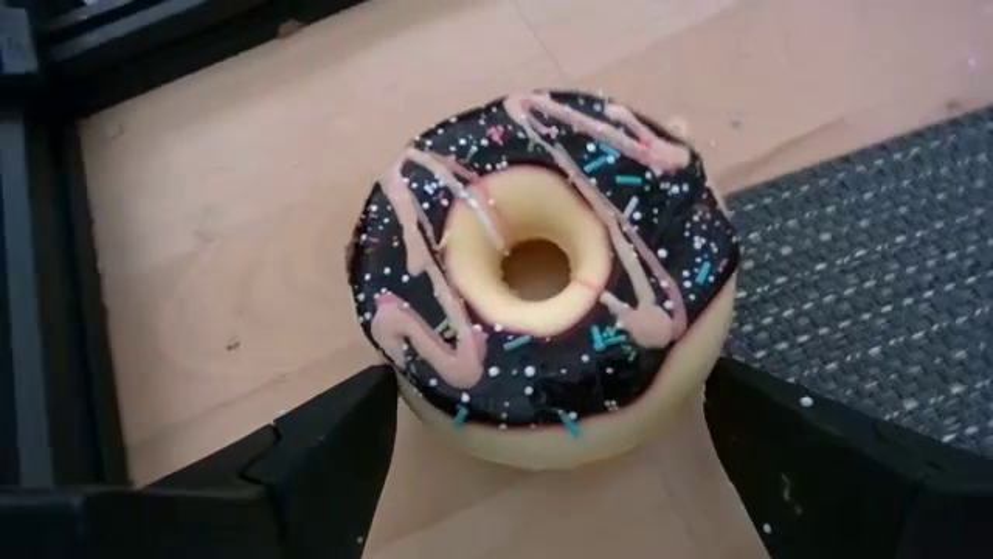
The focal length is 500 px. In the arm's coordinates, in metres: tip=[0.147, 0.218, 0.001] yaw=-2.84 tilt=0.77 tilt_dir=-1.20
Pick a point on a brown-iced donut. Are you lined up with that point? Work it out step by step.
Brown-iced donut: pixel (543, 280)
Where the gripper would land if lowered straight down: (547, 372)
Gap right in the image ~ 0.000 m
Gap up in the image ~ 0.016 m
Image right, in the arm's axes = (cos(yaw), sin(yaw)) = (cos(-2.84), sin(-2.84)) = (-0.955, -0.297)
Image up, in the arm's axes = (-sin(yaw), cos(yaw)) = (0.297, -0.955)
Move = gap right * image right + gap up * image up = 0.000 * (-0.955, -0.297) + 0.016 * (0.297, -0.955) = (0.005, -0.015) m
Target = tip + move = (0.147, 0.218) + (0.005, -0.015) = (0.152, 0.203) m
Length of the move = sqrt(0.005**2 + (-0.015)**2) = 0.016 m
Lined up (within 0.02 m)? 0.016 < 0.02, so yes
